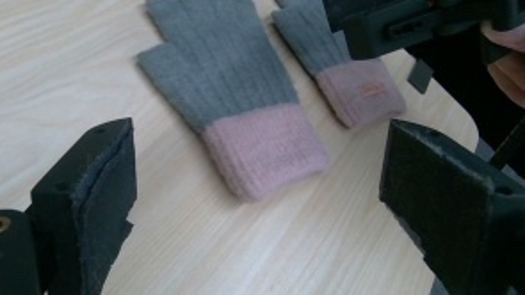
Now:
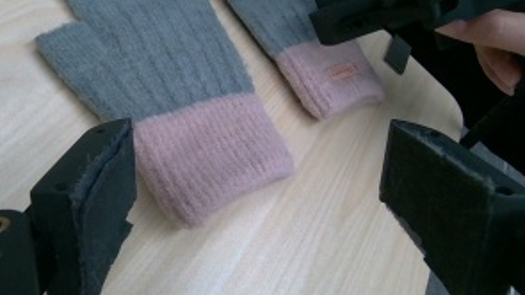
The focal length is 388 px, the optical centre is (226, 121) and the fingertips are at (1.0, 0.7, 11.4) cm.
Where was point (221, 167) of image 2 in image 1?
[275, 159]
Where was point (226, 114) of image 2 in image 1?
[278, 119]
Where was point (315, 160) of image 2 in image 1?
[346, 161]
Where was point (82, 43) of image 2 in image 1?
[171, 59]
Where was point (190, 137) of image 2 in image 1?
[251, 135]
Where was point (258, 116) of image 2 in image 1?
[302, 122]
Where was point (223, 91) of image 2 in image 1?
[275, 101]
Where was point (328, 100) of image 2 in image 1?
[358, 112]
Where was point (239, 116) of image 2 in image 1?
[287, 121]
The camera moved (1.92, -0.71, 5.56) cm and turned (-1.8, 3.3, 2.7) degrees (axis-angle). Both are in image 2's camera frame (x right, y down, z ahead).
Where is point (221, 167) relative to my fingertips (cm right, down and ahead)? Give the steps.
In image 1: (275, 159)
Lens distortion: small
Without the rotation = (275, 159) rotated by (1.8, -3.3, -2.7) degrees = (254, 145)
Shift in x = 254 - 221 = 33 px
Pixels from centre = 254 - 226 = 28 px
Depth = (focal length * move right - pixels from centre * move ahead) / shift = (388 * 1.92 - 28 * 5.56) / 33 = (744.96 - 155.68) / 33 = 589.28 / 33 = 17.9 cm
Right of the camera = (x - centre x) * depth / focal length = (221 - 226) * 17.9 / 388 = -0.2 cm
Down from the camera = (y - centre y) * depth / focal length = (167 - 121) * 17.9 / 388 = 2.1 cm
From the fingertips = (right, down, depth) - fingertips = (-0.2, 2.1, 17.9) - (1.0, 0.7, 11.4) = (-1.2, 1.4, 6.5) cm
Would the fingertips close on that exact spot? no
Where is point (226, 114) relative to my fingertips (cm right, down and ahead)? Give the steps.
In image 1: (278, 119)
Lens distortion: small
Without the rotation = (278, 119) rotated by (1.8, -3.3, -2.7) degrees = (255, 105)
Shift in x = 255 - 226 = 29 px
Pixels from centre = 255 - 226 = 29 px
Depth = (focal length * move right - pixels from centre * move ahead) / shift = (388 * 1.92 - 29 * 5.56) / 29 = (744.96 - 161.24) / 29 = 583.72 / 29 = 20.1 cm
Right of the camera = (x - centre x) * depth / focal length = (226 - 226) * 20.1 / 388 = 0.0 cm
Down from the camera = (y - centre y) * depth / focal length = (114 - 121) * 20.1 / 388 = -0.4 cm
From the fingertips = (right, down, depth) - fingertips = (0.0, -0.4, 20.1) - (1.0, 0.7, 11.4) = (-1.0, -1.1, 8.7) cm
Would the fingertips close on that exact spot? no
